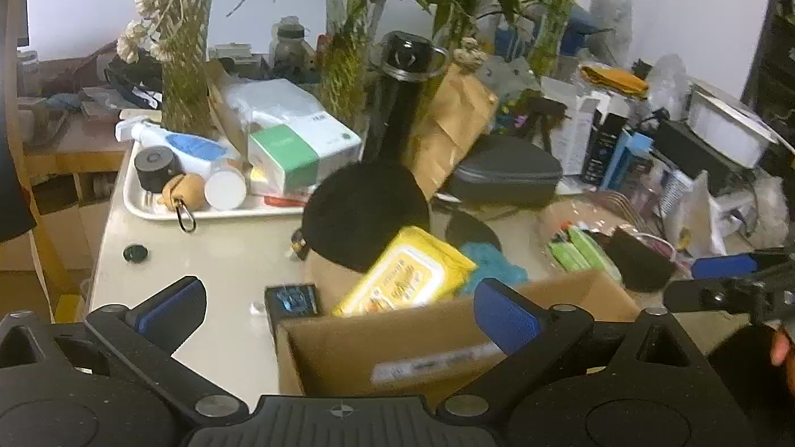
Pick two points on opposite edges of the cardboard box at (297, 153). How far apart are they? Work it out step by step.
True size: about 14.4 cm
Endpoints: (257, 167), (356, 134)
Size in pixels = sqrt((356 - 257)^2 + (167 - 134)^2) = 104 px
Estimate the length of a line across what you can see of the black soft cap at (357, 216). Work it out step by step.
True size: about 14.1 cm
Endpoints: (310, 248), (414, 179)
Size in pixels = sqrt((414 - 310)^2 + (248 - 179)^2) = 125 px
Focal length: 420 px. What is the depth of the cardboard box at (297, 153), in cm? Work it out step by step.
Depth = focal length * true size / size in pixels = 420 * 14.4 / 104 = 58.2 cm
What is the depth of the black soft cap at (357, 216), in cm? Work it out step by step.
Depth = focal length * true size / size in pixels = 420 * 14.1 / 125 = 47.4 cm
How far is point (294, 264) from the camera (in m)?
0.492
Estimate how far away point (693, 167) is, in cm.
61.8
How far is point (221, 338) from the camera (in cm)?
38.7
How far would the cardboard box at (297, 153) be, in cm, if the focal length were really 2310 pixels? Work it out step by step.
Depth = focal length * true size / size in pixels = 2310 * 14.4 / 104 = 319.8 cm
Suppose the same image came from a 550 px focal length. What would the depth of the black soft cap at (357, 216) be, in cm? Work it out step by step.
Depth = focal length * true size / size in pixels = 550 * 14.1 / 125 = 62.0 cm
